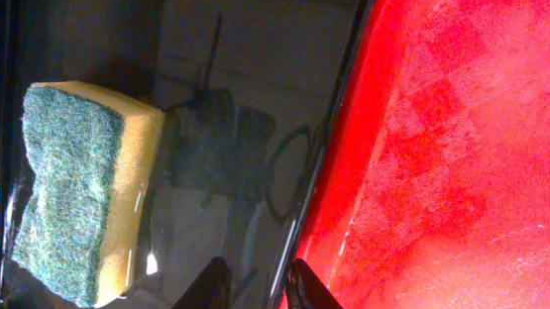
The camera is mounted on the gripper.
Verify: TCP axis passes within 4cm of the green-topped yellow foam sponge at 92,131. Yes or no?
no
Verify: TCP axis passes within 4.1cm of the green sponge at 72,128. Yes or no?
no
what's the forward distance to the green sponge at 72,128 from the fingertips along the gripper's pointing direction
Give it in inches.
1.9in
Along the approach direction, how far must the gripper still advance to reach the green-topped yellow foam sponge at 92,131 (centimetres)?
4.6cm
